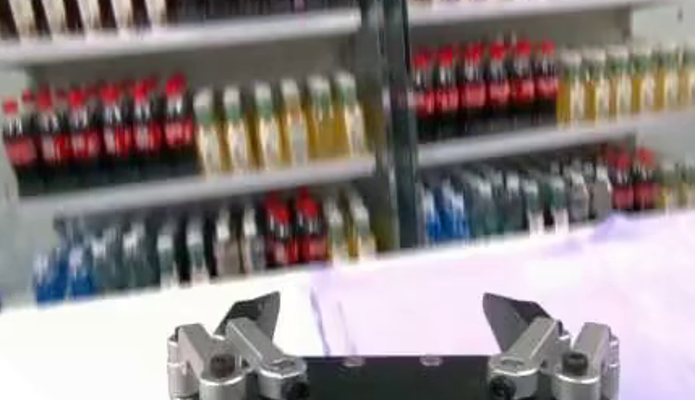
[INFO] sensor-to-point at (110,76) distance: 4.1 ft.
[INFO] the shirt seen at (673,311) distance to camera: 1.3 ft.
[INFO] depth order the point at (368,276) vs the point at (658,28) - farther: The point at (658,28).
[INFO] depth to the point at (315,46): 4.4 ft.
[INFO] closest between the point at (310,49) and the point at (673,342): The point at (673,342).
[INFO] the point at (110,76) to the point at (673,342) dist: 4.1 ft.
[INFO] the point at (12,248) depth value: 4.2 ft.
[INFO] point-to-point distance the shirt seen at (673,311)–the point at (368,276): 0.8 ft.
